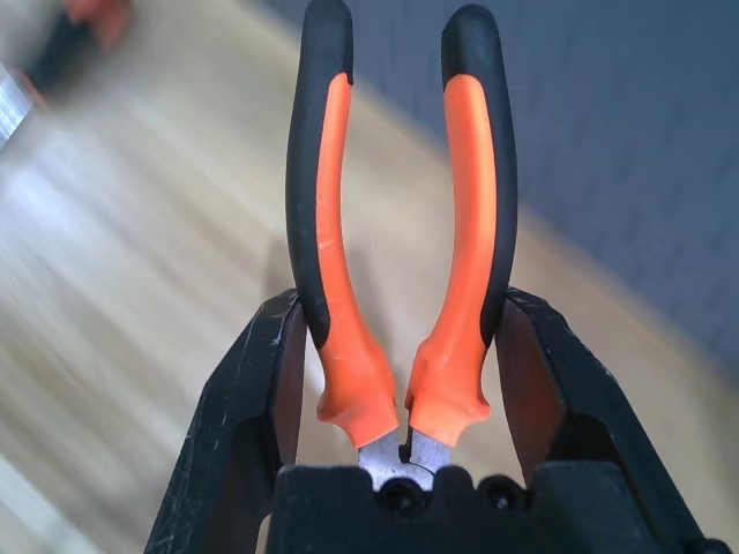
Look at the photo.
The Euclidean distance from the point at (336, 473) to the orange-and-black pliers at (329, 173) measures 7 cm.
From the point at (35, 159) to the point at (711, 434) it is 35 cm.
The orange-and-black pliers at (329, 173) lies at roughly 10 cm from the camera.
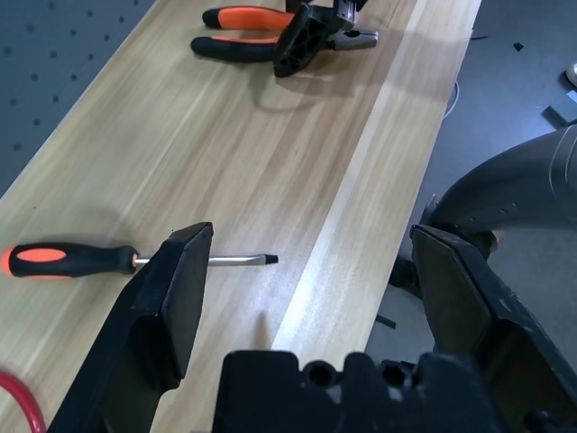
The Euclidean distance from the screwdriver at (81, 261) to the point at (314, 190) measures 16 cm.
From the point at (482, 346) to the point at (218, 273) it is 18 cm.
The point at (92, 234) lies at roughly 25 cm from the camera.
